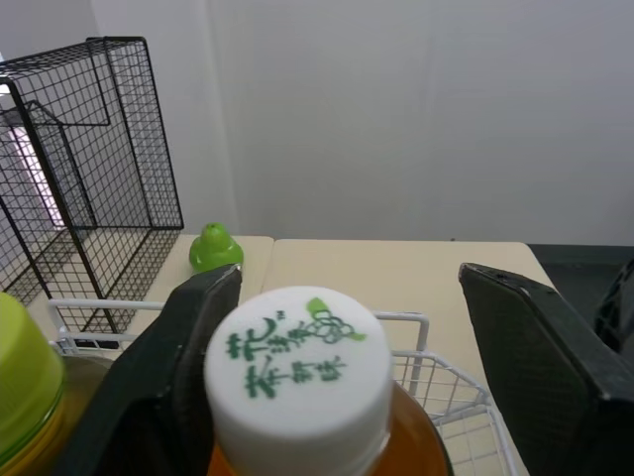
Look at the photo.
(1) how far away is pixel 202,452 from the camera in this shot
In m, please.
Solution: 0.07 m.
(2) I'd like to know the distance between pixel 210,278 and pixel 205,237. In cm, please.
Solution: 44 cm.
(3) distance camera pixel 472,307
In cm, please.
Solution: 9 cm.
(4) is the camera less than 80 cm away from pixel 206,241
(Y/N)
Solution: Y.
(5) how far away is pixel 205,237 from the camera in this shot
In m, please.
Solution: 0.51 m.
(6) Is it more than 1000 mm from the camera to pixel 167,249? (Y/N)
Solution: N.
